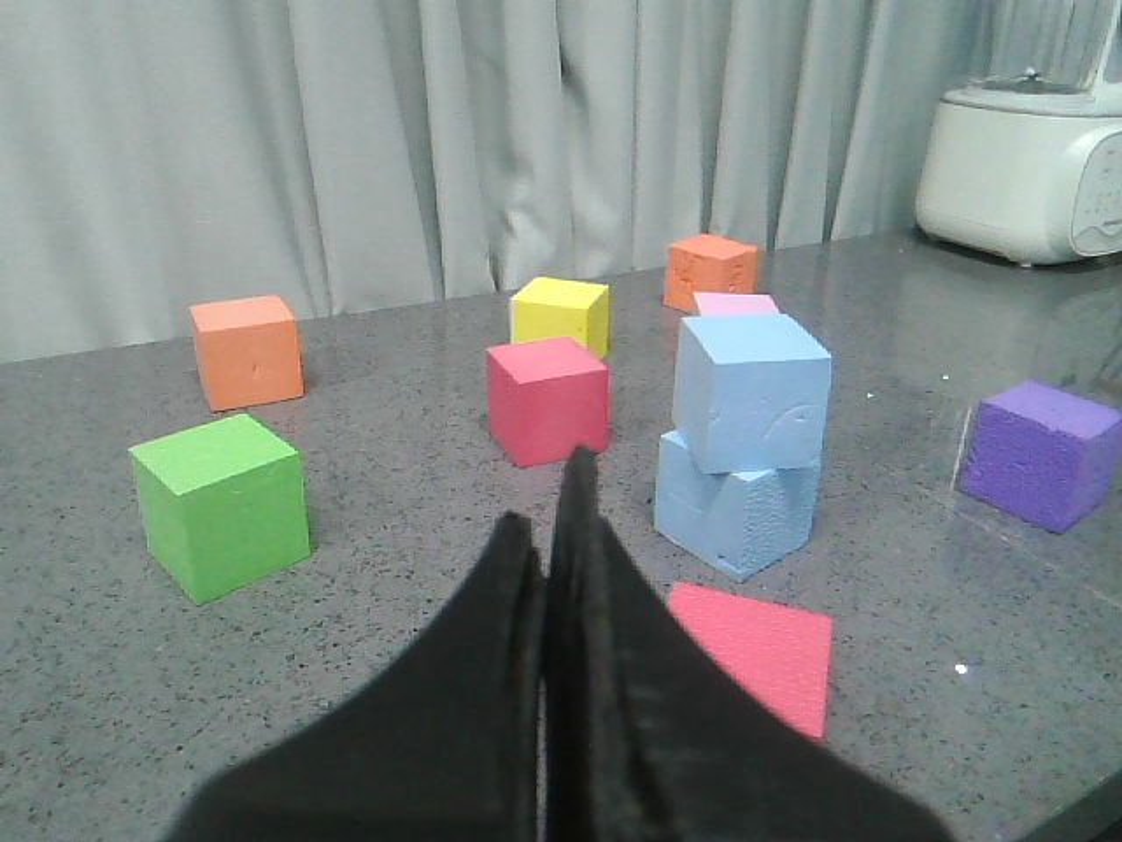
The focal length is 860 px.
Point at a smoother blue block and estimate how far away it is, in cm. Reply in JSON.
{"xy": [751, 392], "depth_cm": 40.4}
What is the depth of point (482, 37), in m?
0.772
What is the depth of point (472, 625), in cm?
8.9
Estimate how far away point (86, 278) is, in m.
0.680
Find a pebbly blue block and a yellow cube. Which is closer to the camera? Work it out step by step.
Pebbly blue block: pixel (737, 506), depth ≈ 42.6 cm
Yellow cube: pixel (561, 316), depth ≈ 64.4 cm
Depths: 42.6 < 64.4
Closer to the camera: pebbly blue block
